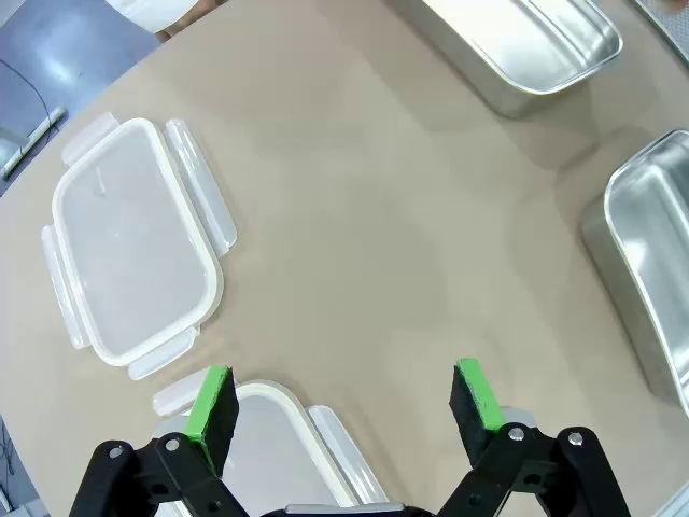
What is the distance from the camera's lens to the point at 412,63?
268mm

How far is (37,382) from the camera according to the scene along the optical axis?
0.28 metres

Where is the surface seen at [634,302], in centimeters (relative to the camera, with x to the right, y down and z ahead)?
(18.3, 2.4, 19.8)

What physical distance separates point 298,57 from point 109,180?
0.19m

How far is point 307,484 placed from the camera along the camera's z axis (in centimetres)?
23.8

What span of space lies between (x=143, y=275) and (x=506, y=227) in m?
0.26

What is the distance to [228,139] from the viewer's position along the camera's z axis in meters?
0.28

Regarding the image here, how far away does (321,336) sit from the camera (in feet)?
0.82

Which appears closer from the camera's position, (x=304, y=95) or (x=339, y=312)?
(x=339, y=312)

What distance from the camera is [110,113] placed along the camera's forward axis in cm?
28.9

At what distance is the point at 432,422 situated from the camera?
0.24 m

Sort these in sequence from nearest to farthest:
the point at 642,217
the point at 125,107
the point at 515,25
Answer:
the point at 642,217 → the point at 515,25 → the point at 125,107

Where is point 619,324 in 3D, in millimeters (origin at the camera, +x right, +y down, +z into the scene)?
(197, 43, 229)

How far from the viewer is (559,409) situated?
0.23m

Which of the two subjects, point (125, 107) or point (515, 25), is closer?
point (515, 25)

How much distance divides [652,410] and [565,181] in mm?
190

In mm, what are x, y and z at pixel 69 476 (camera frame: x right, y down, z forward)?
(-257, 198, 260)

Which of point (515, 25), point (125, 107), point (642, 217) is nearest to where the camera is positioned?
point (642, 217)

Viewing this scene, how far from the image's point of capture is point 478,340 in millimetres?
240

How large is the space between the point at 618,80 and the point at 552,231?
0.539ft

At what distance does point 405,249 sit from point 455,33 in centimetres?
15.0

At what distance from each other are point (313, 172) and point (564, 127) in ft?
0.63
